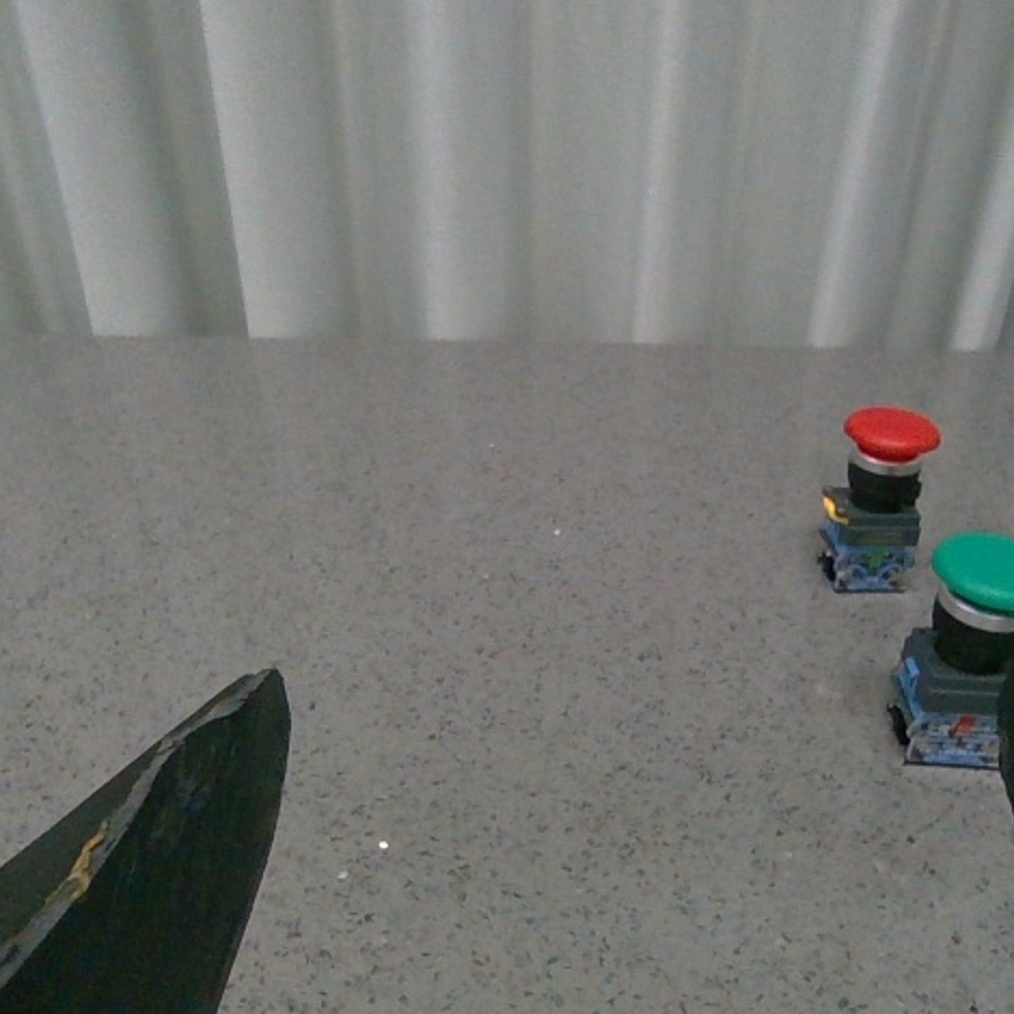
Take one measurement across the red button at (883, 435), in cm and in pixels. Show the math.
True size ≈ 3.5 cm
Endpoints: (851, 435), (939, 435)
Apparent size = 939 - 851 = 88 px
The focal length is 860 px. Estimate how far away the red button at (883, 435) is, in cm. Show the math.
Distance from the camera = focal length × true size / apparent size = 860 × 3.5 / 88 = 34.2 cm
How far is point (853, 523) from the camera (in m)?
0.37
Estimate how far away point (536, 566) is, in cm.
40.2
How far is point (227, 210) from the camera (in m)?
0.65
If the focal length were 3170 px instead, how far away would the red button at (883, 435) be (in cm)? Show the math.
Distance from the camera = focal length × true size / apparent size = 3170 × 3.5 / 88 = 126.1 cm
